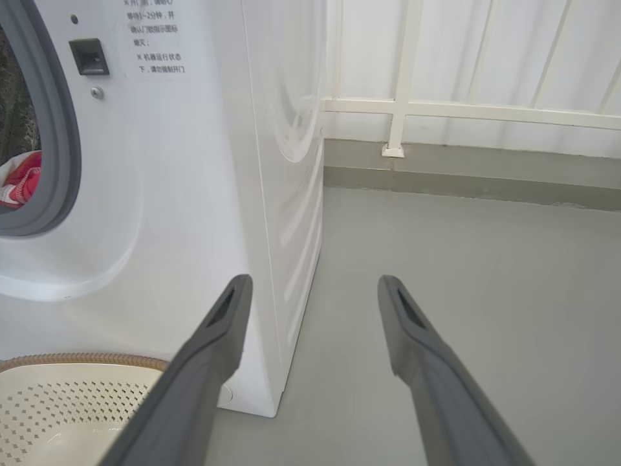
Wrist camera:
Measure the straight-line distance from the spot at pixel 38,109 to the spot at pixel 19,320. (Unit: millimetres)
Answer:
329mm
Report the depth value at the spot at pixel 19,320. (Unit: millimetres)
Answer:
416mm
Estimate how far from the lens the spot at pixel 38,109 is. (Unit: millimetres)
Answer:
252mm
